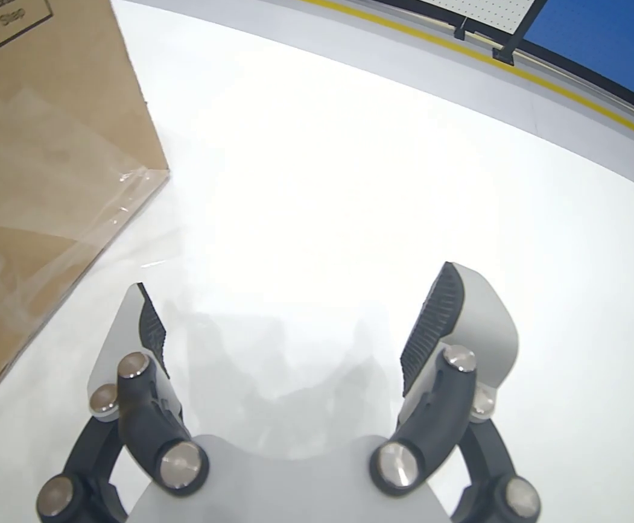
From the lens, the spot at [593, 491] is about 148 millimeters away.
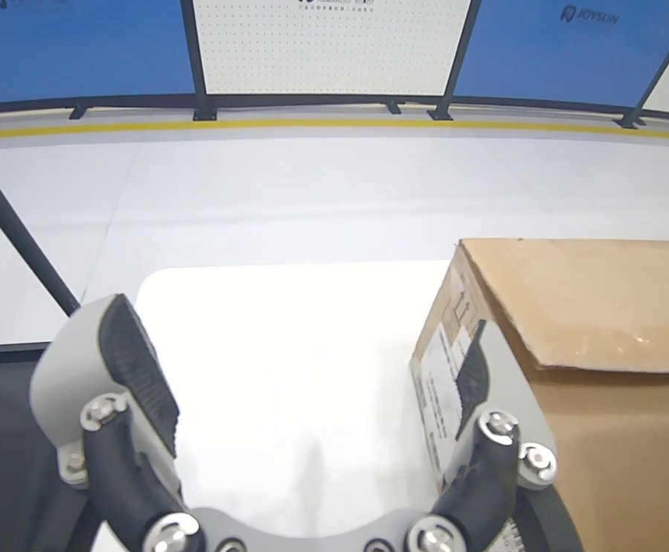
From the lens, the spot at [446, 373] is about 251 millimeters away.
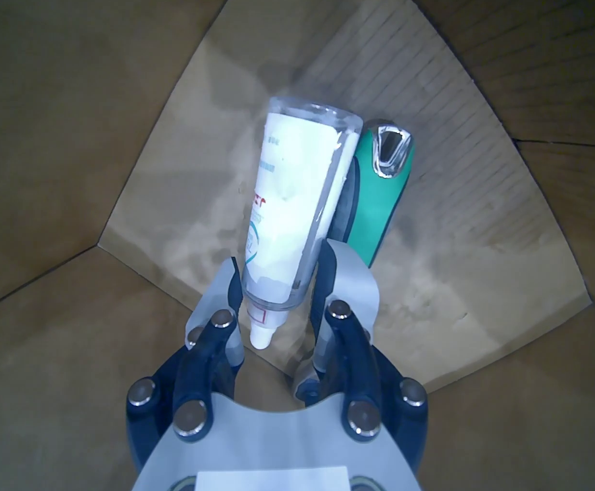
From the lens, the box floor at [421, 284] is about 157 millimeters away.
